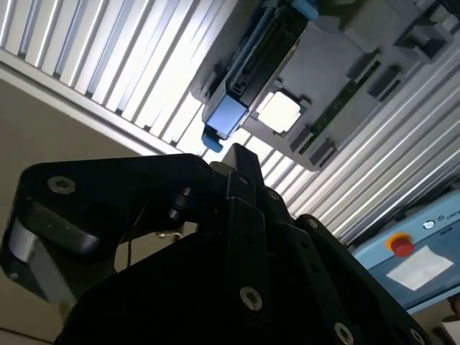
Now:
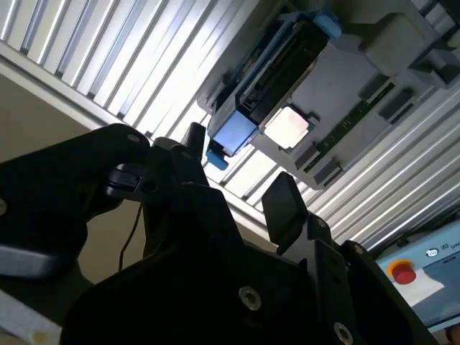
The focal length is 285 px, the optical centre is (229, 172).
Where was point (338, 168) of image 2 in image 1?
[331, 148]
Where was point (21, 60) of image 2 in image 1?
[20, 64]
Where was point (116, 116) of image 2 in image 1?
[115, 112]
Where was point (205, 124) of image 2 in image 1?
[200, 113]
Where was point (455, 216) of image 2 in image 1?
[449, 188]
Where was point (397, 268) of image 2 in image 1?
[396, 242]
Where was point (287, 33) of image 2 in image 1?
[270, 18]
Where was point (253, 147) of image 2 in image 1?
[248, 134]
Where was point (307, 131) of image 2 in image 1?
[299, 115]
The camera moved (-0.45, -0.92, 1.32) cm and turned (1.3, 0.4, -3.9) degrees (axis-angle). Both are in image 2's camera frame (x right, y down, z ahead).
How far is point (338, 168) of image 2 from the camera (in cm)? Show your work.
Same point in image 1: (331, 148)
Lens distortion: small
Corrected for the turn = (331, 148) rotated by (-1.3, -0.4, 3.9) degrees = (330, 161)
Disparity in x = 330 - 338 = -8 px, too small to triangulate
Depth: about 35.1 cm
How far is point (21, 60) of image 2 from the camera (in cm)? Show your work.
Same point in image 1: (20, 64)
Lens distortion: small
Corrected for the turn = (20, 64) rotated by (-1.3, -0.4, 3.9) degrees = (26, 57)
Disparity in x = 26 - 21 = 5 px, too small to triangulate
Depth: about 32.1 cm
